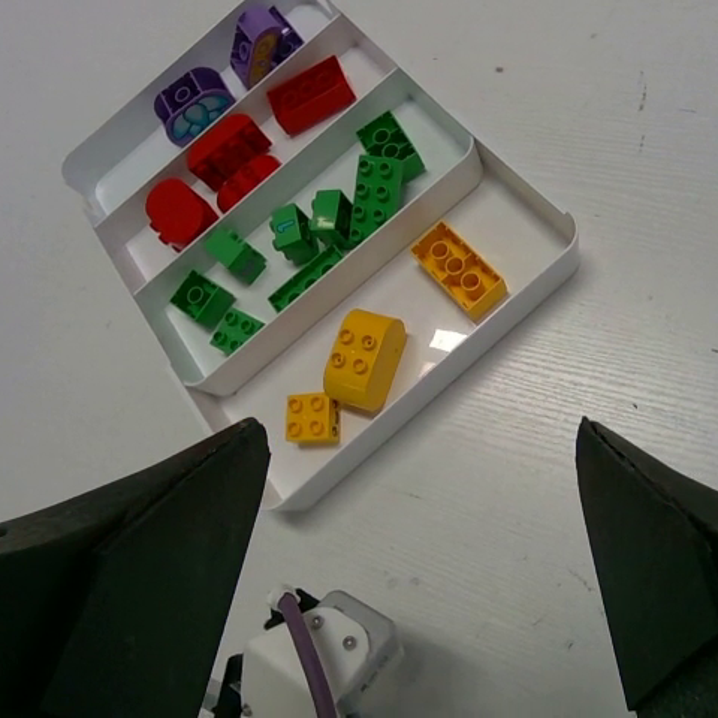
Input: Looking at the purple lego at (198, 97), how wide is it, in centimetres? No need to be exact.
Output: 6 cm
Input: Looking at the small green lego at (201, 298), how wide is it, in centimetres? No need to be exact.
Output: 4 cm
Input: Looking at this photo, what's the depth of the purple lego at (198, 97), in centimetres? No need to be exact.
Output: 46 cm
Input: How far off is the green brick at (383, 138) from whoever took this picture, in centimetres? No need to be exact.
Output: 44 cm
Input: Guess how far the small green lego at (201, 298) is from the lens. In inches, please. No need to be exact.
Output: 17 in
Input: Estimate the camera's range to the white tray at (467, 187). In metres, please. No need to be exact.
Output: 0.42 m
